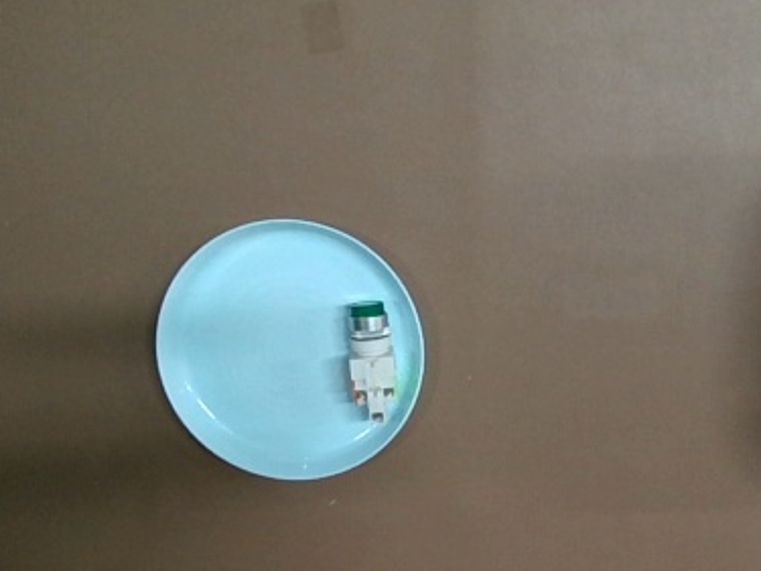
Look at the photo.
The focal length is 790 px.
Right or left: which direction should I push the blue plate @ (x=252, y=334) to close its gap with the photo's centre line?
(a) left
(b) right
b
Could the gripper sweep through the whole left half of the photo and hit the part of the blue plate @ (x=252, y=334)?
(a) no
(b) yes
b
